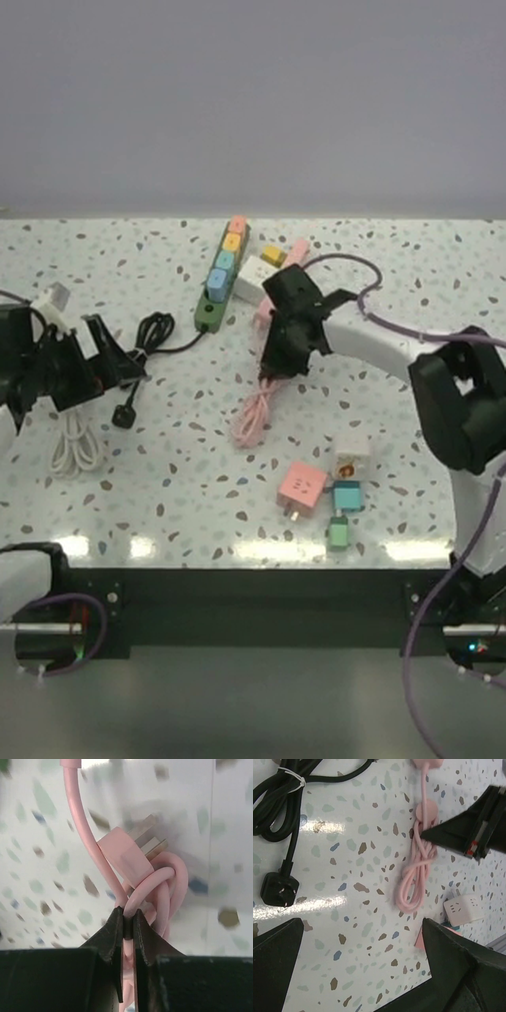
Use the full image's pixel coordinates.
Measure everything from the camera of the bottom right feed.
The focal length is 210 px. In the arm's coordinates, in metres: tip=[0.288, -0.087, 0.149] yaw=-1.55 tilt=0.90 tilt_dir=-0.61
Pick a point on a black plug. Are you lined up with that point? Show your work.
Black plug: at (278, 888)
Spot straight below the gripper: (299, 892)
Offset right in the picture ≈ -0.029 m
Offset up in the picture ≈ 0.011 m
Picture right, in the arm's axes = (cos(yaw), sin(yaw)) = (cos(-1.55), sin(-1.55)) = (0.021, -1.000)
Picture up, in the arm's axes = (-sin(yaw), cos(yaw)) = (1.000, 0.021)
Move = offset right * picture right + offset up * picture up = -0.029 * (0.021, -1.000) + 0.011 * (1.000, 0.021) = (0.010, 0.029) m
Target = tip + move = (0.288, -0.087) + (0.010, 0.029) = (0.298, -0.058) m
Distance to move = sqrt(0.010^2 + 0.029^2) = 0.031 m
Lined up (within 0.02 m)? 0.031 >= 0.02, so no
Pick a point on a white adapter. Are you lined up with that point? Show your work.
White adapter: at (464, 908)
Spot straight below the gripper: (299, 892)
Offset right in the picture ≈ 0.317 m
Offset up in the picture ≈ -0.060 m
Picture right, in the arm's axes = (cos(yaw), sin(yaw)) = (cos(-1.55), sin(-1.55)) = (0.021, -1.000)
Picture up, in the arm's axes = (-sin(yaw), cos(yaw)) = (1.000, 0.021)
Move = offset right * picture right + offset up * picture up = 0.317 * (0.021, -1.000) + (-0.060) * (1.000, 0.021) = (-0.053, -0.318) m
Target = tip + move = (0.288, -0.087) + (-0.053, -0.318) = (0.235, -0.405) m
Distance to move = sqrt((-0.053)^2 + (-0.318)^2) = 0.322 m
Lined up (within 0.02 m)? 0.322 >= 0.02, so no
